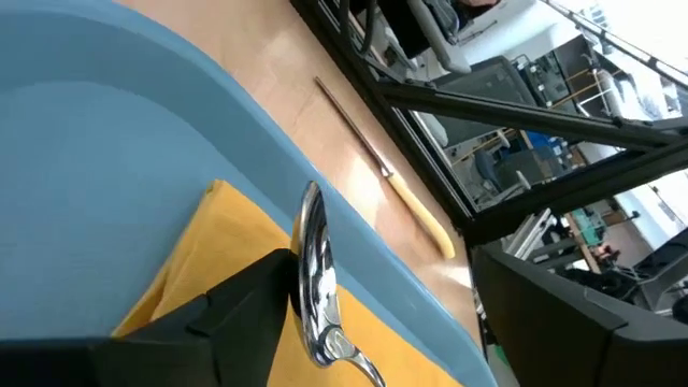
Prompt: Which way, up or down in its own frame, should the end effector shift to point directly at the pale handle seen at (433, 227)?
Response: Down

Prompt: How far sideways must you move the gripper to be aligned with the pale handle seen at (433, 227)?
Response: 2.9in to the right

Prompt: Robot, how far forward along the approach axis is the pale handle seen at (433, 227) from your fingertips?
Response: Approx. 8.5in

